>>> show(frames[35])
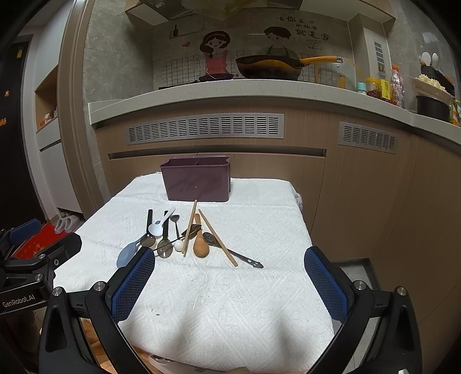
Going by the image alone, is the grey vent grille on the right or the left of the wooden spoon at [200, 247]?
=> right
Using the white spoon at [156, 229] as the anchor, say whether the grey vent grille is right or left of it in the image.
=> right
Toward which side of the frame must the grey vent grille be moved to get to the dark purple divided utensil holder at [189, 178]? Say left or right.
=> left
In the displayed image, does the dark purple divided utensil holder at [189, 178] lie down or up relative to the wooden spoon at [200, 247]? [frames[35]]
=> up
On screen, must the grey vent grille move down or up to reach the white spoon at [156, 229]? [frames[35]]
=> down
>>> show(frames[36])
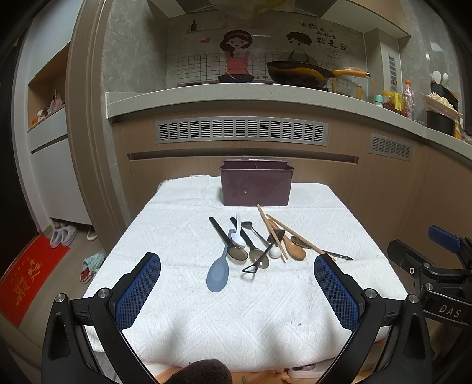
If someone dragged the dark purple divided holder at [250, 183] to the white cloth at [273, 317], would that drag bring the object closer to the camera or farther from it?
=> closer
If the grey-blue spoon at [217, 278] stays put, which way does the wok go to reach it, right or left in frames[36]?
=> left
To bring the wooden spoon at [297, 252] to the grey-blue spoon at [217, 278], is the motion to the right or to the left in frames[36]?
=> left
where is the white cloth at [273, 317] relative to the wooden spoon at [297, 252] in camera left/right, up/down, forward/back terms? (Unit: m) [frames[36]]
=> left 0.064 m; down 0.065 m; back 0.108 m
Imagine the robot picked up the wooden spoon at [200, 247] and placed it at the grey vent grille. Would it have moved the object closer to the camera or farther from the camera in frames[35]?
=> farther
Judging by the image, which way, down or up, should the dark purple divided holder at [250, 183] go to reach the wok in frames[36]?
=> up
